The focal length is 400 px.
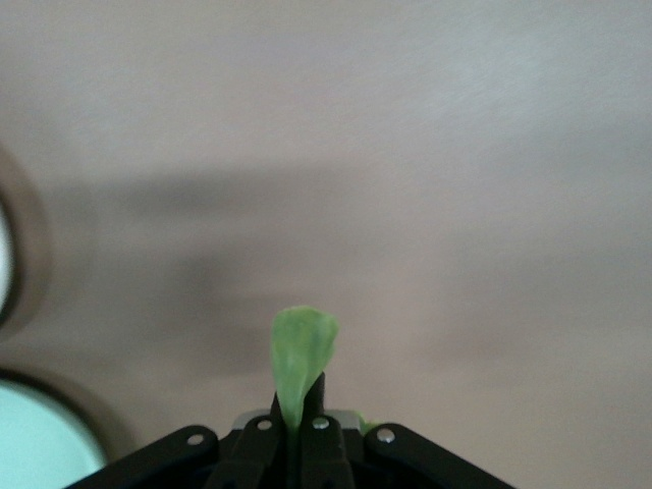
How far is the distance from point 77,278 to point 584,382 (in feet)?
1.295

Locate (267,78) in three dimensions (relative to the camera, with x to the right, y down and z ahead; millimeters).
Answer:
(-40, -109, 255)

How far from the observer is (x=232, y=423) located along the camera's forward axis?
0.325 metres

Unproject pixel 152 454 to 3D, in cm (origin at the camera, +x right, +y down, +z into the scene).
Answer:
(-4.6, 5.4, 10.2)

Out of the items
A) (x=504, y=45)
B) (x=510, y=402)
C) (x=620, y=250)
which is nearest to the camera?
(x=504, y=45)

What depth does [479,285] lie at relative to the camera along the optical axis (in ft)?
0.940

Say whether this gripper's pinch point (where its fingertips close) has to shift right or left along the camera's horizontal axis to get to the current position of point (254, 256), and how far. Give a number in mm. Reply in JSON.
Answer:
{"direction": "left", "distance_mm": 43}

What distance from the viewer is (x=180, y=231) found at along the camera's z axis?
0.932 feet

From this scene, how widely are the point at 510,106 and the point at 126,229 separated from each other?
27.8 centimetres

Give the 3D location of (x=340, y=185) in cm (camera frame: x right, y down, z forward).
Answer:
(0.8, -4.1, 27.2)

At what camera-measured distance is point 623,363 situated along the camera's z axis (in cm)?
29.6

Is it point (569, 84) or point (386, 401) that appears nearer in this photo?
point (569, 84)

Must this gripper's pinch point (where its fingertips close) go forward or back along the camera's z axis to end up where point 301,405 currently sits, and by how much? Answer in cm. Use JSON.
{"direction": "back", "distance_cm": 3.8}

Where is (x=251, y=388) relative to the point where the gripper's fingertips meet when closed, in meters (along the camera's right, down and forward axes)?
(-0.051, 0.055, 0.152)

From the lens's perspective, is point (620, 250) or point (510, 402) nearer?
point (620, 250)

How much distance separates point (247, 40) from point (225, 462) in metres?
0.241

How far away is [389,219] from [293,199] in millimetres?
69

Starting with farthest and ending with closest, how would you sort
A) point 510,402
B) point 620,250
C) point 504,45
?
point 510,402
point 620,250
point 504,45

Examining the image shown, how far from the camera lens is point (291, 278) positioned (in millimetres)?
291

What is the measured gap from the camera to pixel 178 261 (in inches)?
11.41

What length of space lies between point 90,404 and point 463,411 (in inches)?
12.07

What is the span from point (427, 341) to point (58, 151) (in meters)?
0.299

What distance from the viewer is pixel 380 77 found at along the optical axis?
252mm

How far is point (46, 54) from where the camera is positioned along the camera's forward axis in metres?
0.256

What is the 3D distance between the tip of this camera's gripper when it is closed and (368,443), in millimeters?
59

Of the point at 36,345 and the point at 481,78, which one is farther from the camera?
the point at 36,345

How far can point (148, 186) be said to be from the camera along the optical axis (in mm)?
277
